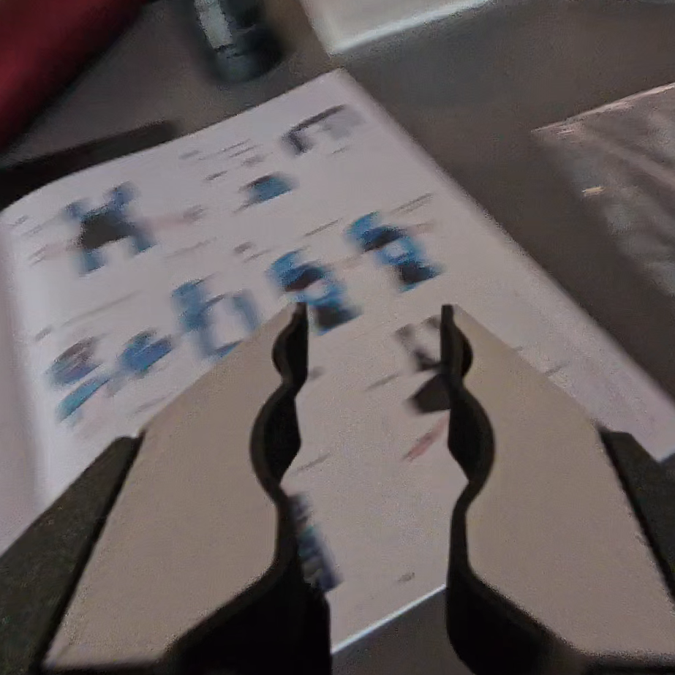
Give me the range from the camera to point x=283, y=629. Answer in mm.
73 mm
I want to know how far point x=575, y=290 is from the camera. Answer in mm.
226 mm
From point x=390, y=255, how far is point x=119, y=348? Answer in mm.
123 mm
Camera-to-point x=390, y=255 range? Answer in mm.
260 mm
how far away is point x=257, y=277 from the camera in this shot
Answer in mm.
270 mm
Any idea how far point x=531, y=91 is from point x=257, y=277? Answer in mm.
173 mm
